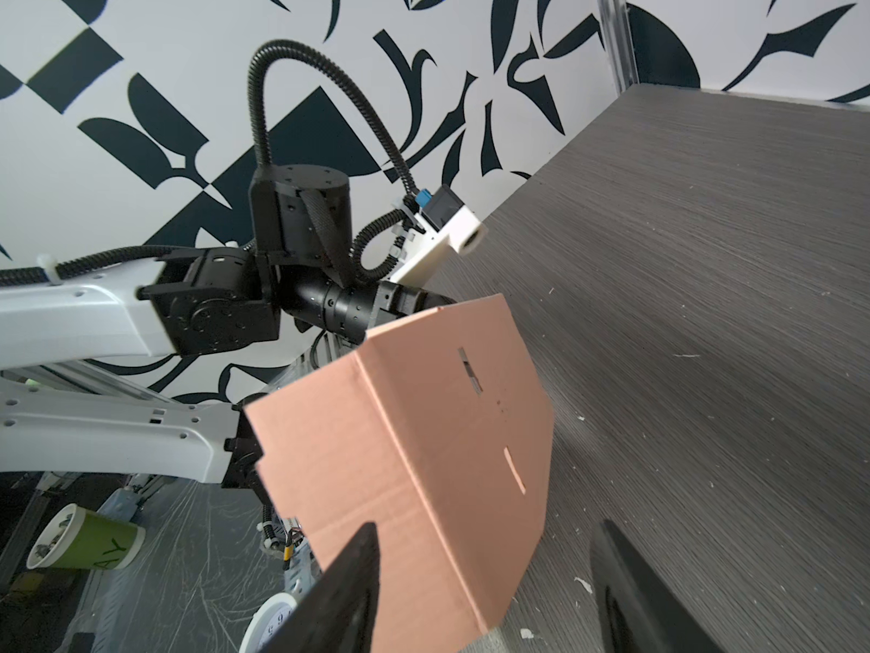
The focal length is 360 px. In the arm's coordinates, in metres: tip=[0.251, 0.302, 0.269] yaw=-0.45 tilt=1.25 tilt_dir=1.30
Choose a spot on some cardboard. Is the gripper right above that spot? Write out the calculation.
Cardboard: at (408, 445)
Where the gripper would land: (653, 628)
Offset right in the picture: about -0.016 m
Offset up in the picture: about 0.021 m
Picture right, in the arm's axes = (cos(yaw), sin(yaw)) = (cos(-0.45), sin(-0.45)) = (0.900, -0.435)
Picture up, in the arm's axes = (-sin(yaw), cos(yaw)) = (0.435, 0.900)
Move = offset right * picture right + offset up * picture up = -0.016 * (0.900, -0.435) + 0.021 * (0.435, 0.900) = (-0.005, 0.026) m
Target = tip + move = (0.251, 0.302) + (-0.005, 0.026) = (0.246, 0.328) m
Length of the move = sqrt((-0.005)^2 + 0.026^2) = 0.026 m
Lined up (within 0.02 m)? 0.026 >= 0.02, so no
